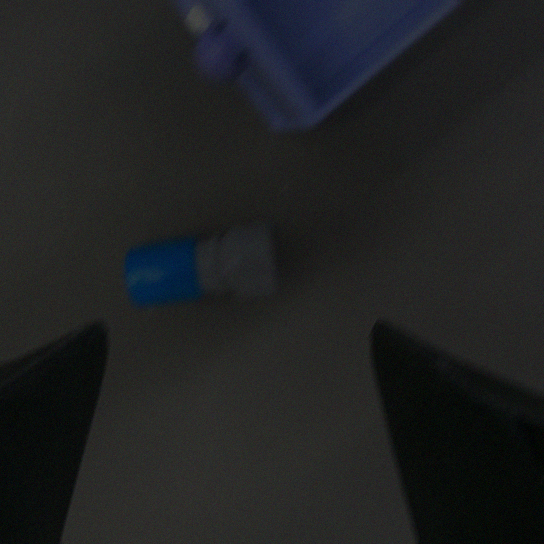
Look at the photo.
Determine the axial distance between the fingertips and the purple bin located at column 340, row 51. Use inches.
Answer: approx. 4.5 in
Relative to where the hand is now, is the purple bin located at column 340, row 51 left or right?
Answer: right
